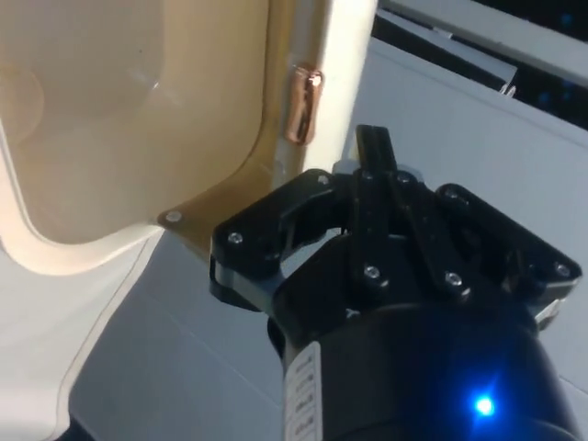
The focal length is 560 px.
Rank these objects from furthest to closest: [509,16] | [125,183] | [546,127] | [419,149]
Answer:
[509,16] → [419,149] → [546,127] → [125,183]

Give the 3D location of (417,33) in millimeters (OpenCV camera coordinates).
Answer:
(288, -467, 1332)

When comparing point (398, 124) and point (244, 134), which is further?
point (398, 124)

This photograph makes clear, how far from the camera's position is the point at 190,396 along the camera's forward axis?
4.723 ft

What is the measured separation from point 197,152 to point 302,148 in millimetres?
223

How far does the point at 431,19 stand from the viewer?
5.347ft

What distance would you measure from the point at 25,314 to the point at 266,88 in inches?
13.62

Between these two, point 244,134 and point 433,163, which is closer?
point 244,134

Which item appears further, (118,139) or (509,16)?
(509,16)

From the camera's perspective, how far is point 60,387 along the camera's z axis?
688mm

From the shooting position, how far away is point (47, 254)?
379 millimetres

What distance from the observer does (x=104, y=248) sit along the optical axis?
41.9 centimetres

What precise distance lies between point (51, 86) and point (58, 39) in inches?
1.54

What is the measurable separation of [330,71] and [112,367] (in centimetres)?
146.8

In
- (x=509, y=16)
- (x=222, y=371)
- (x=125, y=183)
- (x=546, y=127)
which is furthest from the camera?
(x=509, y=16)

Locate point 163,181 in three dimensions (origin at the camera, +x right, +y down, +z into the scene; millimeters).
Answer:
(-114, -42, 482)

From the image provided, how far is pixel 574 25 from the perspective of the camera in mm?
1937

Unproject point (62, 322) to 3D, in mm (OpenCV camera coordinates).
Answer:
(-260, 103, 629)

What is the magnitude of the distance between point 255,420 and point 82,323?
2.590 feet

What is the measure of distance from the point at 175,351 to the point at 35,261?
1.145 m

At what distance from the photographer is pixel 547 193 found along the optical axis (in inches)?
43.61

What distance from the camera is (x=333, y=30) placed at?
10.62 inches

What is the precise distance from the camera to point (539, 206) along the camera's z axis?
3.651ft
